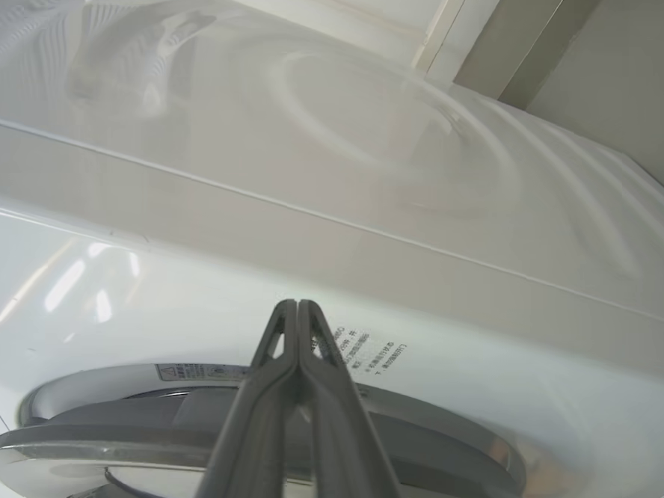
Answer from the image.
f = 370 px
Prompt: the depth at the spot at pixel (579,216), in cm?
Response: roughly 34.2 cm

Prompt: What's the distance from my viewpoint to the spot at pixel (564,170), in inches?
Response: roughly 16.5 in

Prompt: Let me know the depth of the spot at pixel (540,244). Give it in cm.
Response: roughly 27.8 cm

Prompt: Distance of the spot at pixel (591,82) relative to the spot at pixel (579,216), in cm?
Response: roughly 59.2 cm

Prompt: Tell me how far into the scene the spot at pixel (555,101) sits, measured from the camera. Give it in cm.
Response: roughly 84.9 cm

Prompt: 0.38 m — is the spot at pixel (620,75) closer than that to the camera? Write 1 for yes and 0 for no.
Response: 0

